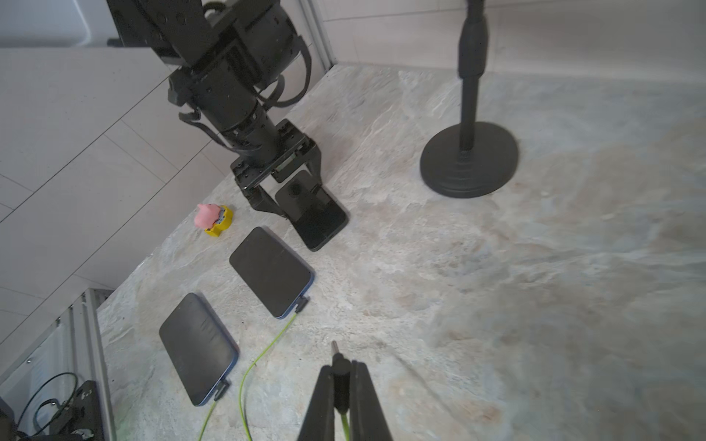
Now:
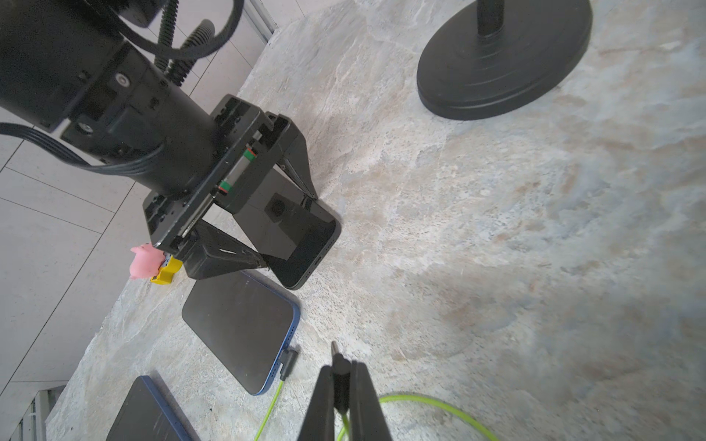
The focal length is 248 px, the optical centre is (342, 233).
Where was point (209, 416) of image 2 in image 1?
[241, 326]
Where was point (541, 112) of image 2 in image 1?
[478, 205]
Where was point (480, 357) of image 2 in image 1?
[407, 321]
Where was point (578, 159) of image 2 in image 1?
[484, 237]
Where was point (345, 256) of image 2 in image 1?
[349, 253]
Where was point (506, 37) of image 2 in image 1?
[472, 156]
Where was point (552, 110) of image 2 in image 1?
[483, 206]
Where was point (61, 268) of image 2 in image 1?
[132, 201]
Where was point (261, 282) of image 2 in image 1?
[292, 254]
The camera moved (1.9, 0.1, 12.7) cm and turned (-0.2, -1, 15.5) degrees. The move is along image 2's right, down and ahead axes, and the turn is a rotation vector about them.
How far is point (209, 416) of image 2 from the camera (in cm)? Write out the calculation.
Match in image 1: (241, 326)
Lens distortion: small, but non-square pixels can throw off triangulation
Estimated depth ≈ 21.2 cm
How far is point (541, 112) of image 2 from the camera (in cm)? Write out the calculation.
Match in image 1: (478, 205)
Lens distortion: small, but non-square pixels can throw off triangulation
Estimated depth ≈ 17.0 cm
